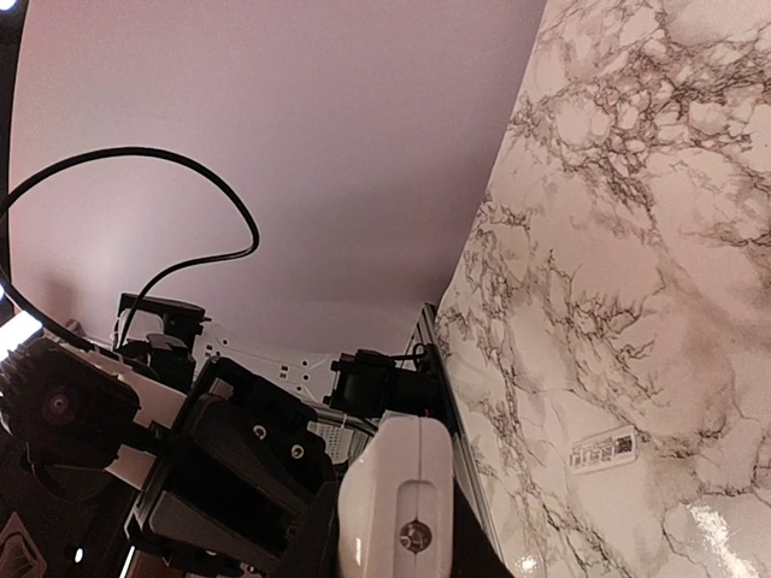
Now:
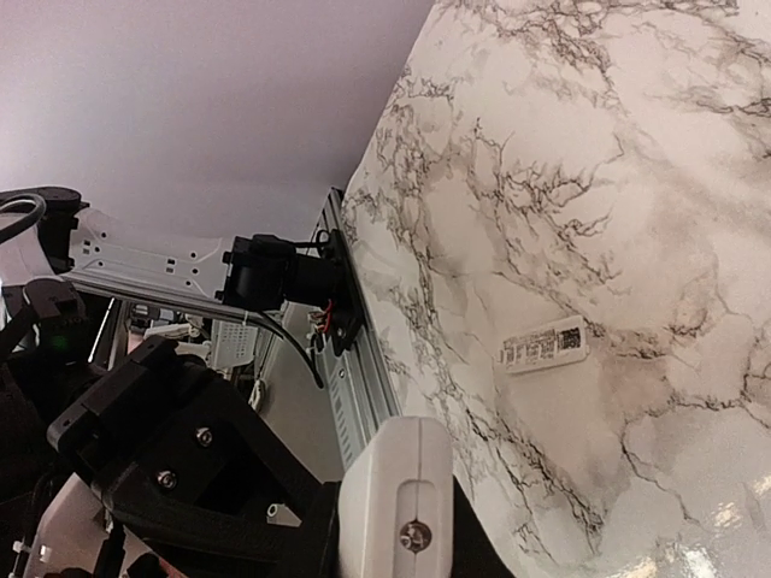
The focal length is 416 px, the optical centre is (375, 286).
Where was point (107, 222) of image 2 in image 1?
[228, 332]
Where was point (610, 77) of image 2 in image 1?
[653, 216]
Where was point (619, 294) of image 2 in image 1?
[661, 406]
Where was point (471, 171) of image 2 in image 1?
[547, 299]
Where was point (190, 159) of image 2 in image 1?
[295, 277]
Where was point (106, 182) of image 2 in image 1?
[215, 294]
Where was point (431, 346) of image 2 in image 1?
[515, 451]
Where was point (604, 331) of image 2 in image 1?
[649, 437]
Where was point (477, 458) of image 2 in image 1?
[551, 545]
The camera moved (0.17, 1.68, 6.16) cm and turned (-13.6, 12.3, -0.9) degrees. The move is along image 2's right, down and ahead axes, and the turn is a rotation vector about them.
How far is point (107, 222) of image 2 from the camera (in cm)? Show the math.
In image 1: (228, 332)
Lens distortion: too large to triangulate
Depth ≈ 38.6 cm
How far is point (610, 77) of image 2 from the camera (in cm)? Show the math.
In image 1: (653, 216)
Lens distortion: too large to triangulate
Depth ≈ 19.6 cm
